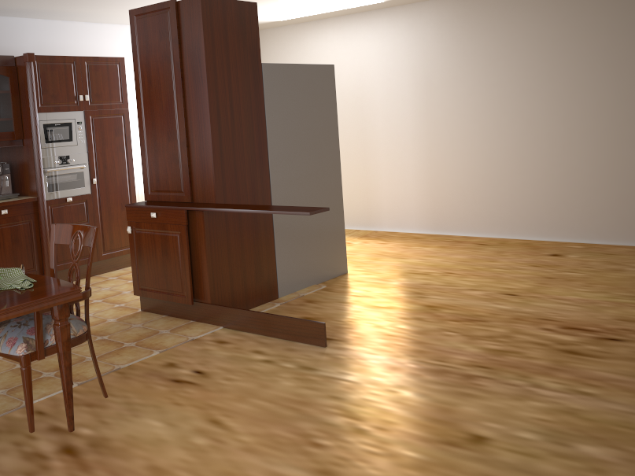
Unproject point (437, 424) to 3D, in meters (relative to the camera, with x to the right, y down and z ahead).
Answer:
(0.51, 0.79, 3.11)

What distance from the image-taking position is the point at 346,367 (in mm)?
3836

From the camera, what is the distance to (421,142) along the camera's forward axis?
292 inches

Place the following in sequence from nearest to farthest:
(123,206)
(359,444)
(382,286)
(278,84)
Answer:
(359,444), (278,84), (382,286), (123,206)

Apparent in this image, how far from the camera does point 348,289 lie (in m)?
5.43

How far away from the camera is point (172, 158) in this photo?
4835 mm

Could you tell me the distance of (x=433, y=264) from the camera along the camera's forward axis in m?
6.08

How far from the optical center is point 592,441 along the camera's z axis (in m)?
2.89

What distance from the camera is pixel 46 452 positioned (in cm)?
305

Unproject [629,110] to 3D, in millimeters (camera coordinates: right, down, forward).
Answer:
(2738, -1123, 6149)

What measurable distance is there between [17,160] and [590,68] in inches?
204

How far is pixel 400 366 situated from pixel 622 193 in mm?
3570

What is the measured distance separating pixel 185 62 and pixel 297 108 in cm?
103

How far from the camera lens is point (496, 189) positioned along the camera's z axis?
277 inches

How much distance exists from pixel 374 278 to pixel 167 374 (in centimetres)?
231

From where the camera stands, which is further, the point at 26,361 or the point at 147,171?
the point at 147,171

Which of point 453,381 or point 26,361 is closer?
point 26,361

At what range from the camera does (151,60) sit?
15.7 feet

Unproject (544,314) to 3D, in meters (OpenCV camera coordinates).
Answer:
(1.43, 0.47, 4.54)

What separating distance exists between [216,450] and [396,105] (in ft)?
17.2

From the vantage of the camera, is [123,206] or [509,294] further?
[123,206]

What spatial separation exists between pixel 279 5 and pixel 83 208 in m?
2.70

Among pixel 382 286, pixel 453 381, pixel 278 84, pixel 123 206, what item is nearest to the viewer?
pixel 453 381
